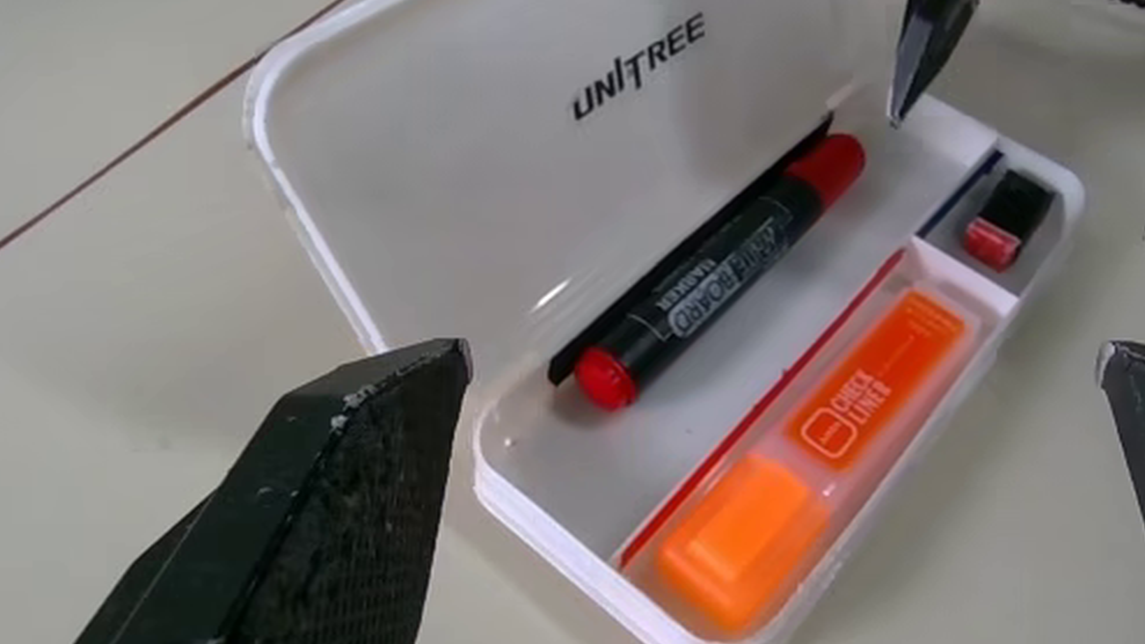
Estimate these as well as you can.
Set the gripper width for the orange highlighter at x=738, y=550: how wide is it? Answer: About 31 mm, judging by the image.
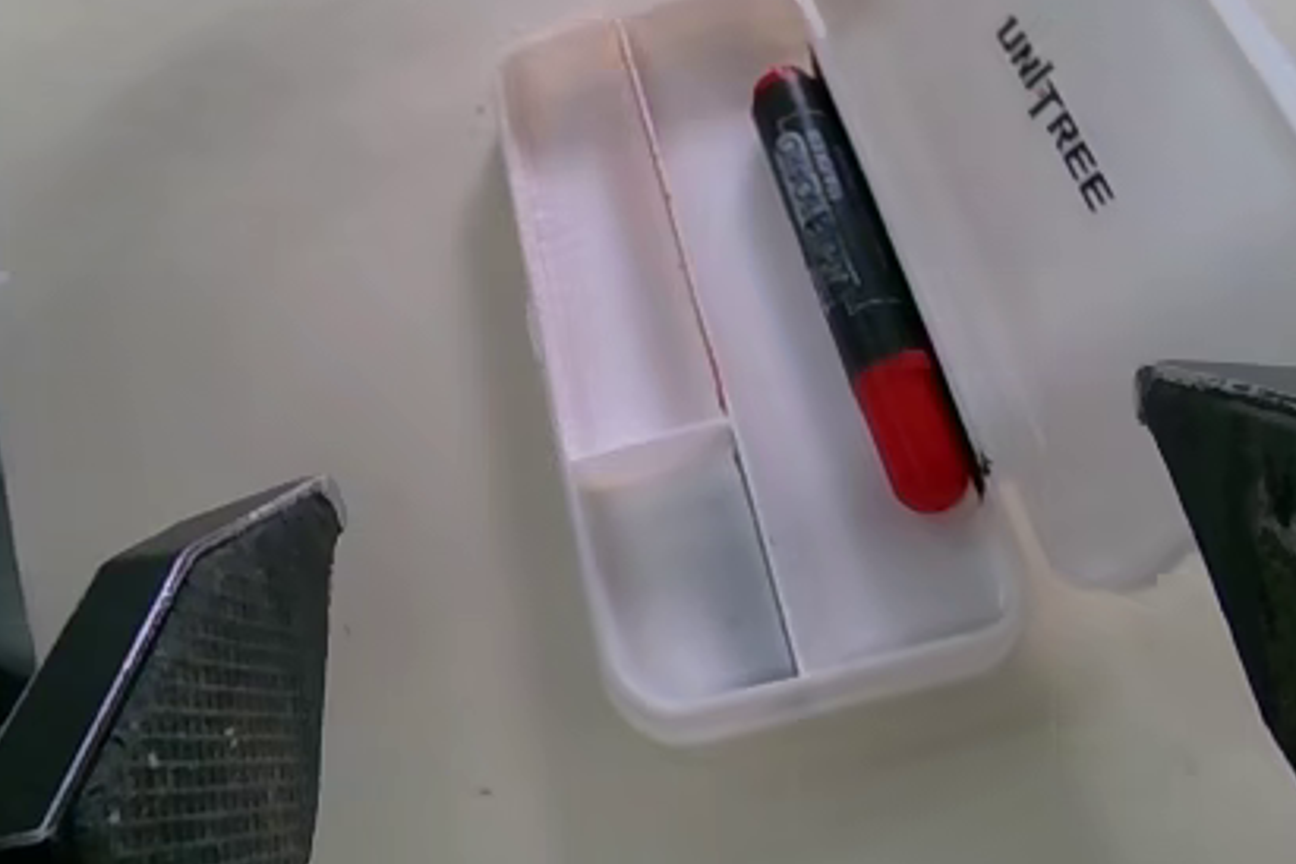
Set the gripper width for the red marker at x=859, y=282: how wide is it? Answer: About 18 mm, judging by the image.
